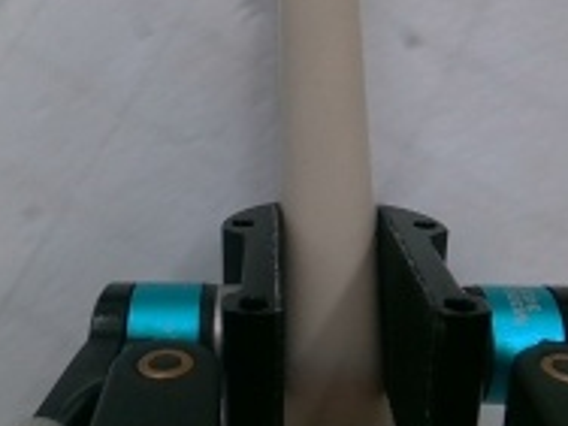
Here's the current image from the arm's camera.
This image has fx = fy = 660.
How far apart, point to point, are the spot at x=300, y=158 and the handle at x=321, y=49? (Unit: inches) 0.7 inches
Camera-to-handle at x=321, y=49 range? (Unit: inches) 3.8 inches
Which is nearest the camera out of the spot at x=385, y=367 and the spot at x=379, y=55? the spot at x=385, y=367
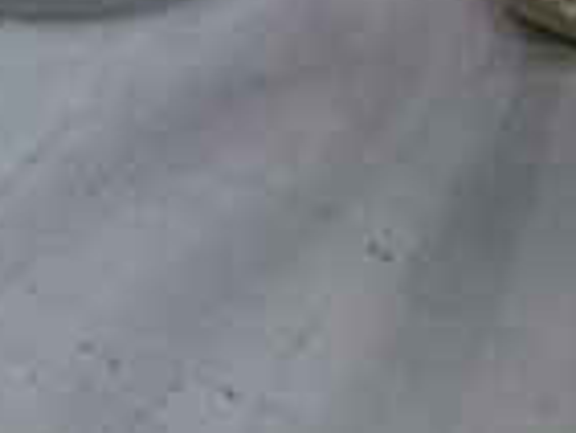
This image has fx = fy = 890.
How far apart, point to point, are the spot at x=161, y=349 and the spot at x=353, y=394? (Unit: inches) 2.0 inches
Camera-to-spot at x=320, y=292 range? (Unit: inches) 10.4 inches
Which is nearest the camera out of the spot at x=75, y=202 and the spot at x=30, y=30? the spot at x=75, y=202
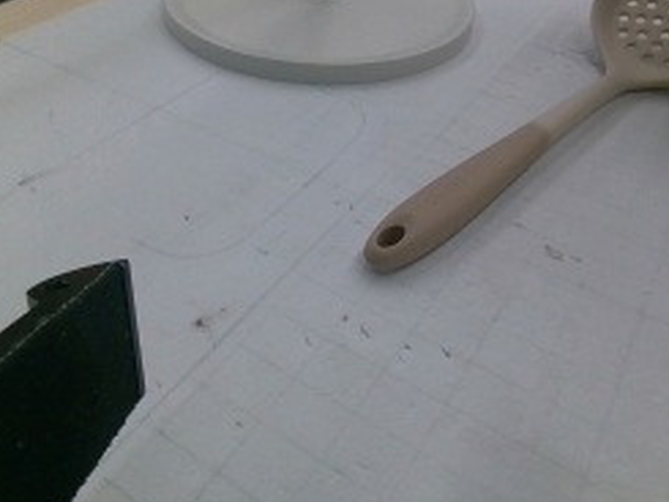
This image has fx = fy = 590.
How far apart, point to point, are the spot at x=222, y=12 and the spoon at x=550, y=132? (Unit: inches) 8.5 inches
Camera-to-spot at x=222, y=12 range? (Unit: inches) 14.8 inches
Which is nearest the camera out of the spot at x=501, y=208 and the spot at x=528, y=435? the spot at x=528, y=435
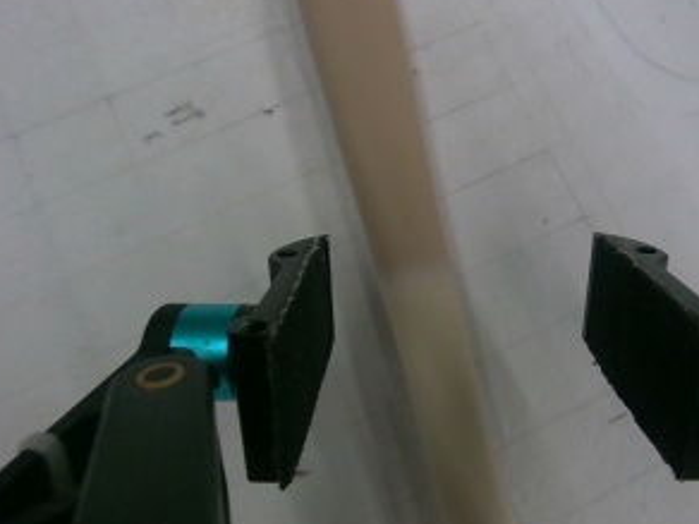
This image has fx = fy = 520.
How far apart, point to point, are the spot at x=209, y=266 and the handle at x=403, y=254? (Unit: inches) 1.9 inches
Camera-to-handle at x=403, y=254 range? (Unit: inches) 4.2 inches
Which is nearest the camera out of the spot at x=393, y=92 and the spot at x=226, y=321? the spot at x=226, y=321
